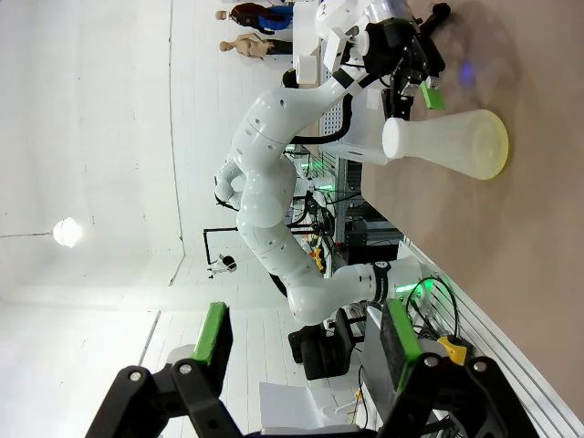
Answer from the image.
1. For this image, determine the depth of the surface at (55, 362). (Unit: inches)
Close to 105.1 in.
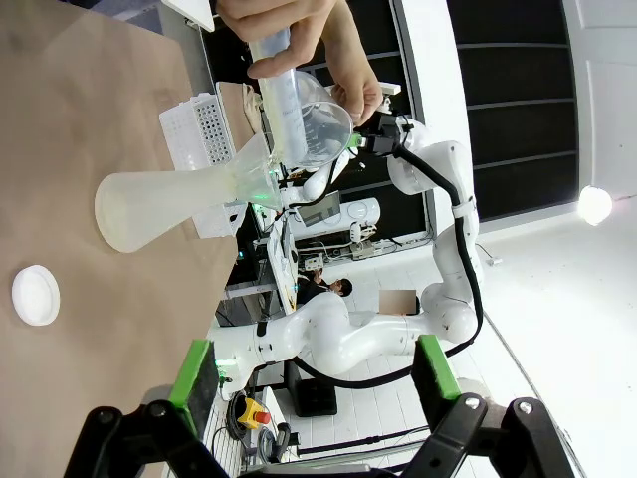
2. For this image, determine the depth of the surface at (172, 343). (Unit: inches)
Close to 19.9 in.
